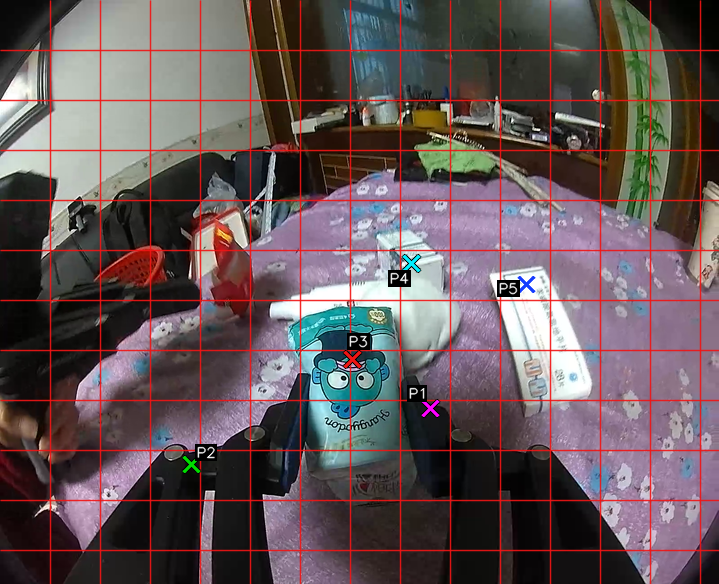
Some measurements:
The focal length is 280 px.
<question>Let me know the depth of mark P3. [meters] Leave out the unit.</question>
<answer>0.112</answer>
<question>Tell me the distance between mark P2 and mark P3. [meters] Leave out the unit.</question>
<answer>0.074</answer>
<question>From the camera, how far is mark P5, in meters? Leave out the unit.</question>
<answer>0.185</answer>
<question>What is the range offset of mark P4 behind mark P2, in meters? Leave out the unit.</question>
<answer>0.145</answer>
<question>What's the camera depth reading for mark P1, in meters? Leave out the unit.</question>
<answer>0.094</answer>
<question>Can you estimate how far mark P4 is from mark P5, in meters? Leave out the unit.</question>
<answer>0.095</answer>
